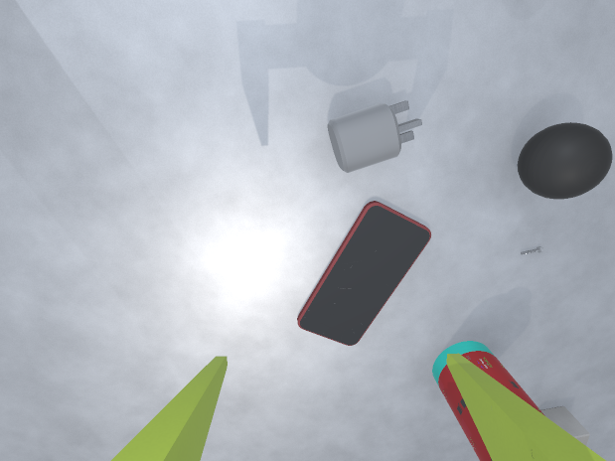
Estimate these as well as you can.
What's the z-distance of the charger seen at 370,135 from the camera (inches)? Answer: 8.3 inches.
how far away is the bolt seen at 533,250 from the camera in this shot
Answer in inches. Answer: The bolt seen at 533,250 sits about 11.8 inches away.
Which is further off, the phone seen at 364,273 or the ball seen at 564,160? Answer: The phone, I'd say.
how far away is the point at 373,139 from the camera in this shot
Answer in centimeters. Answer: I'd say 21.2 centimeters.
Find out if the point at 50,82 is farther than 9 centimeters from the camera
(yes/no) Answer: yes
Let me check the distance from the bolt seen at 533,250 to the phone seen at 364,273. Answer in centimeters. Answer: ~16.4 centimeters
